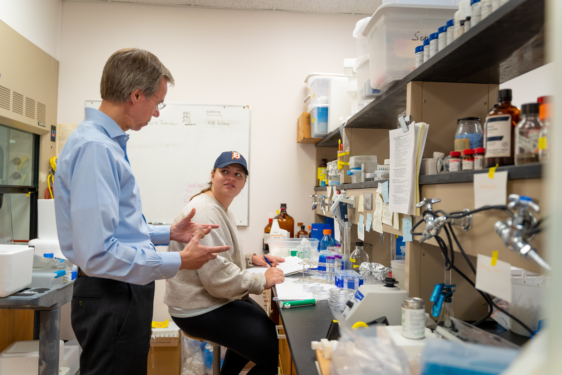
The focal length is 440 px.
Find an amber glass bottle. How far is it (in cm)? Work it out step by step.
Location: (500, 131)
Opposite edges: (495, 166), (506, 89)
Size in pixels = √((506 - 495)² + (166 - 89)²) = 78 px
Real size ≈ 15.8 cm
Depth = focal length × real size / size in pixels = 440 × 15.8 / 78 = 89.1 cm
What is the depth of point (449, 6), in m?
1.280
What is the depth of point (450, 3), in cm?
130.2
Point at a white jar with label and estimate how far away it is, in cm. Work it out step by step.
Location: (413, 318)
Opposite edges: (412, 297), (414, 339)
Size in pixels = √((414 - 412)² + (339 - 297)²) = 42 px
Real size ≈ 9.4 cm
Depth = focal length × real size / size in pixels = 440 × 9.4 / 42 = 98.5 cm
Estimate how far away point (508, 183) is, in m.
0.836
